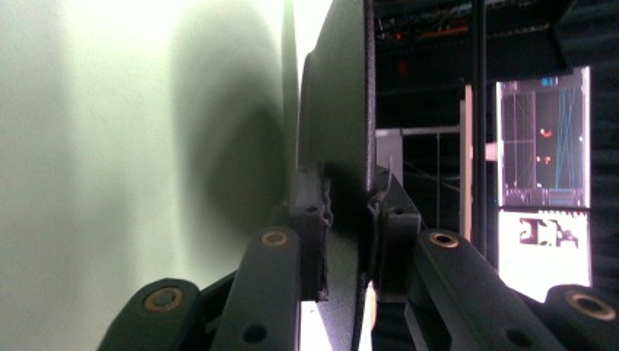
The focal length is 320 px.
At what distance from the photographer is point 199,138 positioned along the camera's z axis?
0.659 ft

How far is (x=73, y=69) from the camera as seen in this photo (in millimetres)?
138

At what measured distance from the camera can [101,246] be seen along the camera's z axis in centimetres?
15.0

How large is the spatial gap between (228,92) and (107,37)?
83mm

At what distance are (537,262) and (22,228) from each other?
181.1cm

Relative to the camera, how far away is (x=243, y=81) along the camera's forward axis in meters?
0.234

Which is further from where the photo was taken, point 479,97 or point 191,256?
point 479,97

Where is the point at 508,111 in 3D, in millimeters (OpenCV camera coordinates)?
(949, -300, 1498)

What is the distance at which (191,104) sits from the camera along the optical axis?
19.5 centimetres

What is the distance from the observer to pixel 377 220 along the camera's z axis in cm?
8.3

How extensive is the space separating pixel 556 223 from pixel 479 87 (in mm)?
743

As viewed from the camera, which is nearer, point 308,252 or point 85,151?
point 308,252

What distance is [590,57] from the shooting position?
1.624m

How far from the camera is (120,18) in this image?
15.5 centimetres

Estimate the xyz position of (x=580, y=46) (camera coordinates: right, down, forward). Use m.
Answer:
(1.410, -0.670, 1.639)

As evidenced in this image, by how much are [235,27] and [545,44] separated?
203.1 cm

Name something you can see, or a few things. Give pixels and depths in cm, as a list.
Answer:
- plate (336, 132): 11.4 cm
- tray (336, 107): 11.4 cm

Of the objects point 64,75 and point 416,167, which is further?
point 416,167
